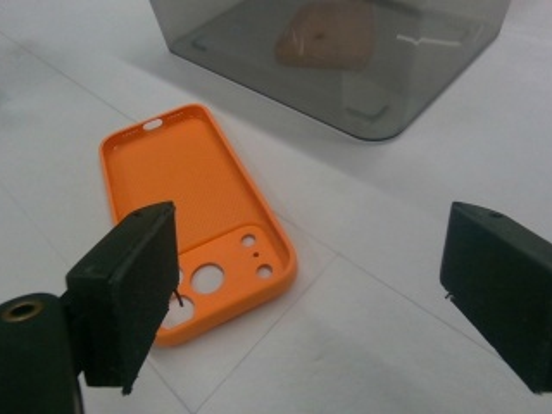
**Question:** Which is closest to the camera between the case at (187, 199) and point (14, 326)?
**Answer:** Going with point (14, 326).

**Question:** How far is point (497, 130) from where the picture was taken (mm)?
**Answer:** Roughly 216 mm.

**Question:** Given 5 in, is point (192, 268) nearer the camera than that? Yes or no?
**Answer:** No.

